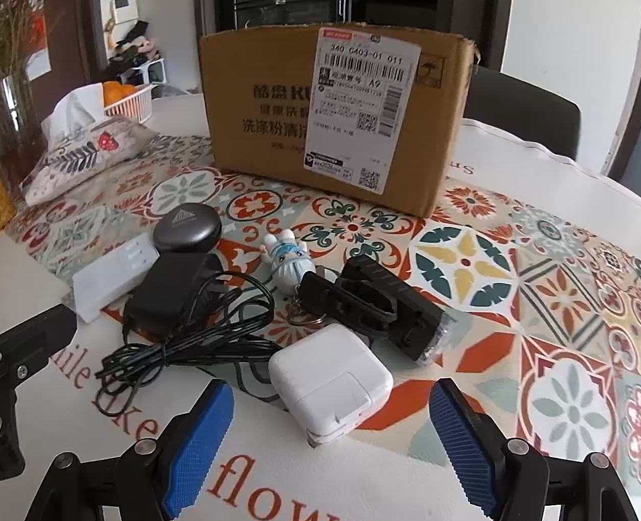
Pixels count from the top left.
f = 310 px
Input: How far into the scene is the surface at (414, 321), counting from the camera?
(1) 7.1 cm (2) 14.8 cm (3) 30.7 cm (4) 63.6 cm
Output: (2)
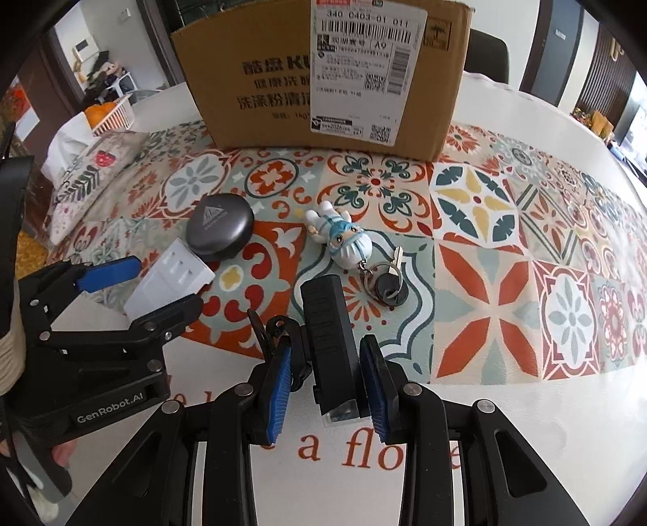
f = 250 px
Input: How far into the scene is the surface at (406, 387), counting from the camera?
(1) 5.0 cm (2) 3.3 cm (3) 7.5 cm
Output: (3)
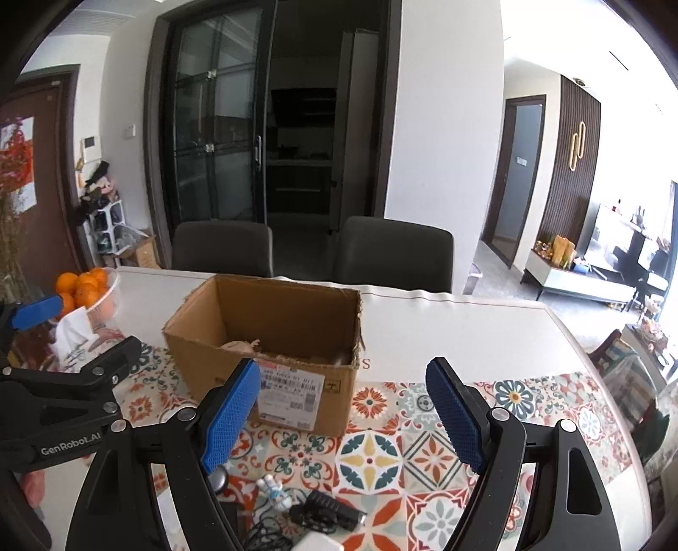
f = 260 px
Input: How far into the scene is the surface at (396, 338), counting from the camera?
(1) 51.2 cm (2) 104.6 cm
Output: (1)
